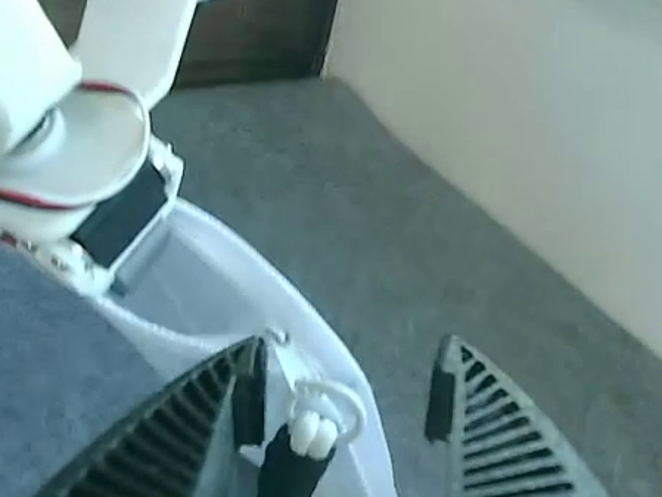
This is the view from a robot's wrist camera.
* **distant one of the surface at (x=619, y=285), the surface at (x=130, y=258):** The surface at (x=619, y=285).
* **nearer of the surface at (x=342, y=139) and the surface at (x=475, y=449):** The surface at (x=475, y=449).
* **depth reading for the surface at (x=550, y=236):** 583 mm.
* **which nearer the surface at (x=450, y=195) vs the surface at (x=524, y=419):** The surface at (x=524, y=419).
* **measured distance the surface at (x=475, y=449) to the surface at (x=619, y=285):** 487 mm.
